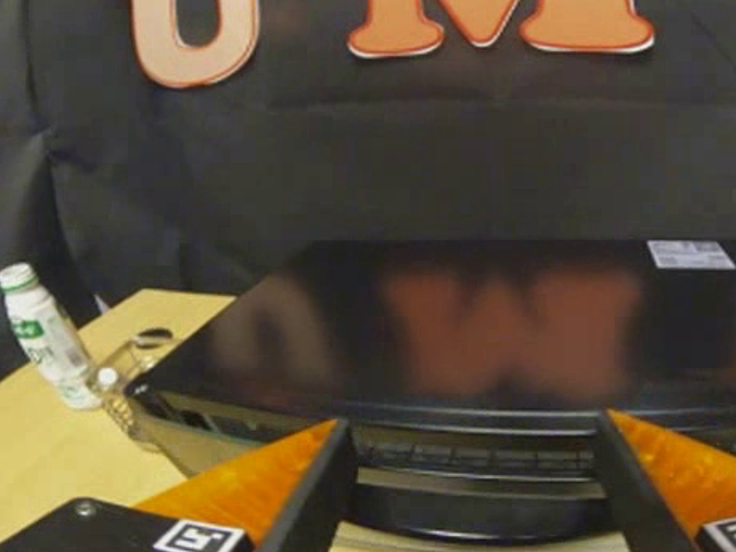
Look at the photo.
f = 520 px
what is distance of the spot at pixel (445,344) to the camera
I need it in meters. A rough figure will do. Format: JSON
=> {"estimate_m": 0.25}
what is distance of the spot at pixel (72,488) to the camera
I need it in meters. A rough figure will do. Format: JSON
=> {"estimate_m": 0.41}
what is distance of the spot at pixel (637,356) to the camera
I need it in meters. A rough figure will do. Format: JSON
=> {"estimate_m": 0.22}
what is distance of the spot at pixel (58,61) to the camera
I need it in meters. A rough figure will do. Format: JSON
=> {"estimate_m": 0.86}
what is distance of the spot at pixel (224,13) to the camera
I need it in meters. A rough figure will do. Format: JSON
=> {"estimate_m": 0.68}
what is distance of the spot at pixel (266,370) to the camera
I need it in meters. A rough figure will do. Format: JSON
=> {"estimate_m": 0.25}
